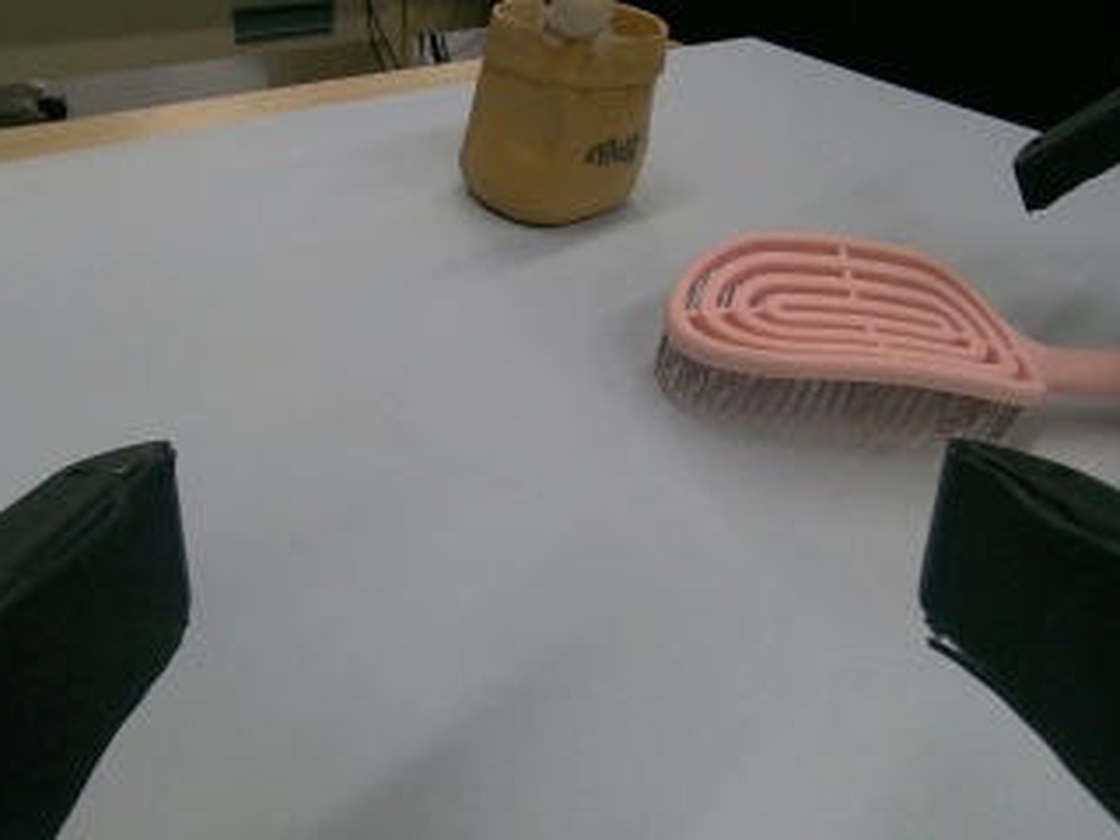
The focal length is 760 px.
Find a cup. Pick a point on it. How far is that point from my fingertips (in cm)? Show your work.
Where the fingertips would meet: pixel (538, 470), depth ≈ 11.4 cm
Cup: pixel (561, 113), depth ≈ 30.4 cm
Forward = object depth - fingertip depth = 30.4 - 11.4 = 19.0 cm
Right of the fingertips ≈ 2.6 cm
Down from the fingertips ≈ -13.0 cm
Distance = sqrt(forward^2 + right^2 + down^2) = sqrt(19.0^2 + 2.6^2 + (-13.0)^2) = 23.2 cm
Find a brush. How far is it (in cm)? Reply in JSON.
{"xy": [845, 316], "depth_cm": 23.6}
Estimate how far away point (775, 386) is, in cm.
23.8
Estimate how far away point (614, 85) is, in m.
0.303
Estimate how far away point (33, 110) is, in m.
1.849
